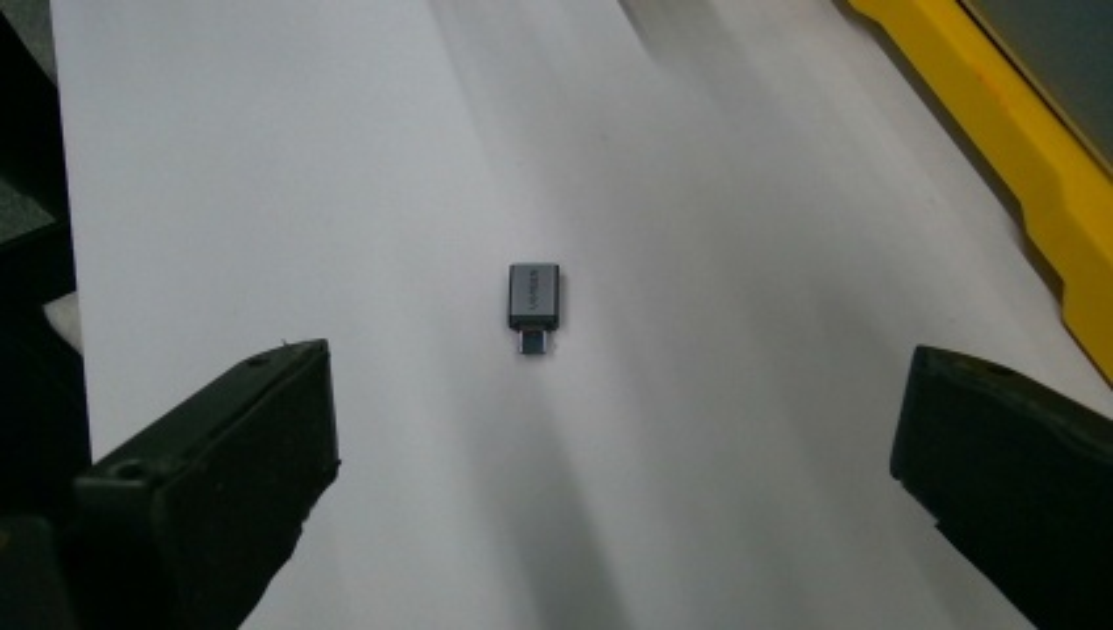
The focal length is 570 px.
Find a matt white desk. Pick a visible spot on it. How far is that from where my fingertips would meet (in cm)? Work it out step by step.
Where the fingertips would meet: at (600, 348), depth ≈ 11.2 cm
Matt white desk: at (395, 158), depth ≈ 19.0 cm
Ahead = object depth - fingertip depth = 19.0 - 11.2 = 7.8 cm
Right of the fingertips ≈ -6.2 cm
Down from the fingertips ≈ -5.8 cm
Straight-line distance = √(ahead² + right² + down²) = √(7.8² + (-6.2)² + (-5.8)²) = 11.5 cm
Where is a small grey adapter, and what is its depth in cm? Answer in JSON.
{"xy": [531, 297], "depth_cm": 16.3}
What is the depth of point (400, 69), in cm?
20.2
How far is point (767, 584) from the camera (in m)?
0.143
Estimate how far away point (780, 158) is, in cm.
18.4
